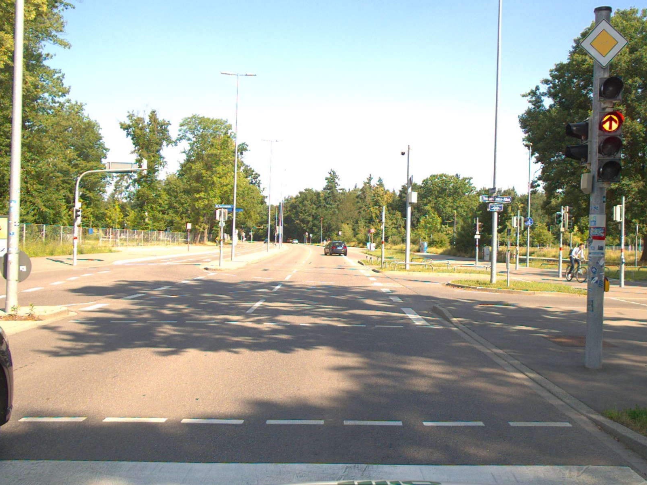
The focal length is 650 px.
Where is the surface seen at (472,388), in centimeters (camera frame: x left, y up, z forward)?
(-158, -147, 686)

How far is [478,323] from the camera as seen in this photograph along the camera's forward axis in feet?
39.7

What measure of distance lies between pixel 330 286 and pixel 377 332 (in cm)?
1116

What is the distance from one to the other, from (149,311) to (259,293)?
4911mm

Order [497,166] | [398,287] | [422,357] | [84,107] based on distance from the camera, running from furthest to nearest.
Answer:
[84,107] → [497,166] → [398,287] → [422,357]

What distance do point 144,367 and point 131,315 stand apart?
5395 mm

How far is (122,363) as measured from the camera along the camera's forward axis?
26.6 feet

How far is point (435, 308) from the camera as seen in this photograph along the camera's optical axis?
1477 cm

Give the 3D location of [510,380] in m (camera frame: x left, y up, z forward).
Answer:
(-2.07, -1.45, 7.13)

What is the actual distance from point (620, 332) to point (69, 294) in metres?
14.1

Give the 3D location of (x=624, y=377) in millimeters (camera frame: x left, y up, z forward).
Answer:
(-3420, -1467, 7283)

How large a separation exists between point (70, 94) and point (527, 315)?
165 feet

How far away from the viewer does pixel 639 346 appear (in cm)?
943

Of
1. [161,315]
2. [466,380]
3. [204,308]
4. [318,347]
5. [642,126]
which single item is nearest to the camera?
[466,380]

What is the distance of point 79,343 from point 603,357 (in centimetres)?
732

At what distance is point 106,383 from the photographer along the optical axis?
23.0ft

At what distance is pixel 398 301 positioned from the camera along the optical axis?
54.6 ft

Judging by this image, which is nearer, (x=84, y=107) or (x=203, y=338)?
(x=203, y=338)

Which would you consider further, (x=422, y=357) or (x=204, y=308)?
(x=204, y=308)

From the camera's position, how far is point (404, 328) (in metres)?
11.5

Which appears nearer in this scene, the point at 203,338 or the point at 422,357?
the point at 422,357

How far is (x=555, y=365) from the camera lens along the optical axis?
7961mm

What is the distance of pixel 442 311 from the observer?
1399 cm
